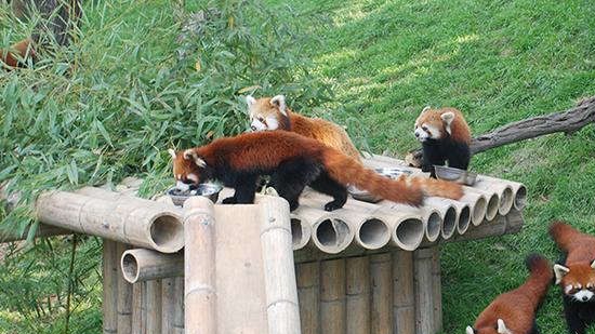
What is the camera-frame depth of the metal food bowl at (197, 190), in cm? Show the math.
Opposite edges: (166, 193), (222, 188)
Physical size parallel to the image plane ≈ 24.6 cm
Size in the image = √((222 - 166)² + (193 - 188)²) = 56 px
Focal length ≈ 990 px
Depth = focal length × physical size / size in the image = 990 × 24.6 / 56 = 434.9 cm
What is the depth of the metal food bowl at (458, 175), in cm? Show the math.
Opposite edges: (434, 170), (476, 180)
Physical size parallel to the image plane ≈ 23.1 cm
Size in the image = √((476 - 434)² + (180 - 170)²) = 43 px
Depth = focal length × physical size / size in the image = 990 × 23.1 / 43 = 531.8 cm
